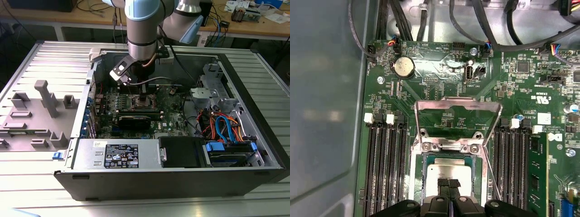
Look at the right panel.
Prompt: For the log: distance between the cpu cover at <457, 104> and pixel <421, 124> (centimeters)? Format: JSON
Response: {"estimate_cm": 6.7}

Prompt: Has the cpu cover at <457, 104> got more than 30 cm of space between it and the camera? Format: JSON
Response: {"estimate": false}

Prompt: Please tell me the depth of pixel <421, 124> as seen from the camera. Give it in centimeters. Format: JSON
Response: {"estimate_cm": 18.1}

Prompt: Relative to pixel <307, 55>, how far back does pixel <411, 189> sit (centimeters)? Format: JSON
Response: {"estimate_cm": 6.8}

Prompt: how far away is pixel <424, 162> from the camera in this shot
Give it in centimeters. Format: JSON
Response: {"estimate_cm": 17.4}

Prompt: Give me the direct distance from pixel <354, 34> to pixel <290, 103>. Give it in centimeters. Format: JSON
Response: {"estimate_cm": 8.4}

